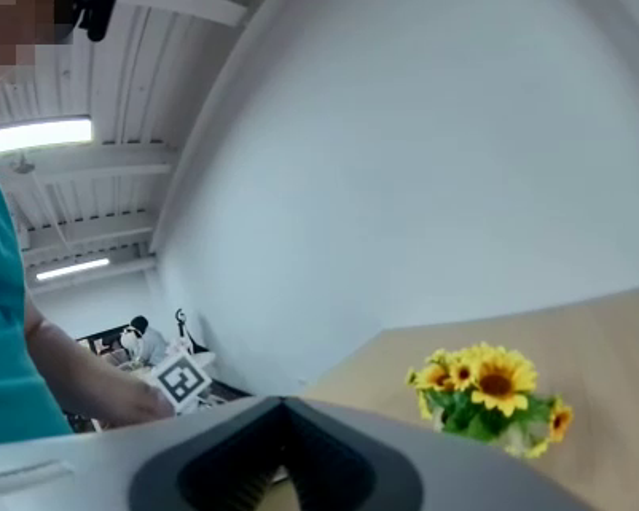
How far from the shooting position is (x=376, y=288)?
1063 millimetres

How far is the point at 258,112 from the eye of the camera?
135.8 cm

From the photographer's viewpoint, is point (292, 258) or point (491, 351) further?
point (292, 258)

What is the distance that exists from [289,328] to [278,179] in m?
0.952

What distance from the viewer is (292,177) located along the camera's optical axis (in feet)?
4.227

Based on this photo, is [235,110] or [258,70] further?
[235,110]

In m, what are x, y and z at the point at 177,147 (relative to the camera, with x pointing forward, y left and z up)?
(2.134, 1.401, 1.155)

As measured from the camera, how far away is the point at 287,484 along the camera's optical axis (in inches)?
11.58

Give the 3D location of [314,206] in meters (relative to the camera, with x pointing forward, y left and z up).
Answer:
(1.225, 0.022, 0.251)

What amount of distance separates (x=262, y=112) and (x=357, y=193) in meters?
0.830

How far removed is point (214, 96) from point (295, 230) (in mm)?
1211

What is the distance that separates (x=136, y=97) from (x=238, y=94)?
0.984m

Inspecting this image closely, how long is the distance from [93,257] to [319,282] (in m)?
4.847

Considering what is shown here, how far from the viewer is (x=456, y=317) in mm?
838

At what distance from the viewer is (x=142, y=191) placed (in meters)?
2.830

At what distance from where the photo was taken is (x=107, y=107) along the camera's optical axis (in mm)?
1414

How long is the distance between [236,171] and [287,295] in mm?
949

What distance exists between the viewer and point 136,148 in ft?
6.397

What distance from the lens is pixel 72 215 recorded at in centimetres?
235.1

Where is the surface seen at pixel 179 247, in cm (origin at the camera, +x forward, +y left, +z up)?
(279.5, 179.6, 14.0)

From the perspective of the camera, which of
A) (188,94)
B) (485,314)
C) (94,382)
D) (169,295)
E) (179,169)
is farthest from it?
(169,295)

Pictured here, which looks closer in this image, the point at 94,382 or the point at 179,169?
the point at 94,382

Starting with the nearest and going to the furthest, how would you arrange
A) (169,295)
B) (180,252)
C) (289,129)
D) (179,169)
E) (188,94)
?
(289,129) → (188,94) → (179,169) → (180,252) → (169,295)
